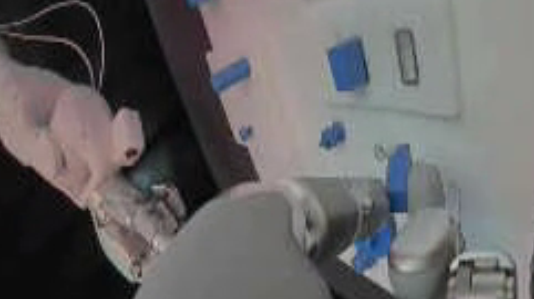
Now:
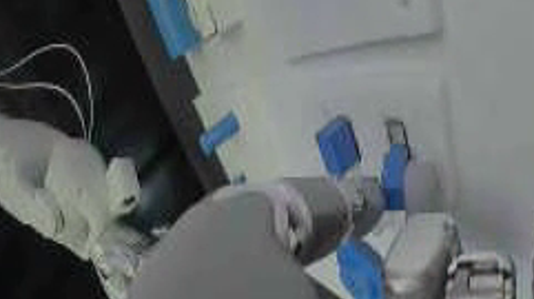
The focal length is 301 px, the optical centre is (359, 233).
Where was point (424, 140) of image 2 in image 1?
[431, 52]
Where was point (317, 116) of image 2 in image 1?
[330, 40]
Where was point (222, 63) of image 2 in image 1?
[239, 5]
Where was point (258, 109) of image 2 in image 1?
[271, 49]
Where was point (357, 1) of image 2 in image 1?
out of view
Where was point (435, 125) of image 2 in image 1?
[441, 32]
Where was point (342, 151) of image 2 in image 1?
[352, 70]
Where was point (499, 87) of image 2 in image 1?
out of view
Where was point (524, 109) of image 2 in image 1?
[522, 11]
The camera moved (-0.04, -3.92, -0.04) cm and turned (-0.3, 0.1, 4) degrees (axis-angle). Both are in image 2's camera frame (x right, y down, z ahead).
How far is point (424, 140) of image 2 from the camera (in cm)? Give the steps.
Same point in image 1: (431, 52)
Lens distortion: too large to triangulate
Depth ≈ 13.0 cm
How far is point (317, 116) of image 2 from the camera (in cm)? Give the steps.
Same point in image 1: (330, 40)
Lens distortion: too large to triangulate
Depth ≈ 17.7 cm
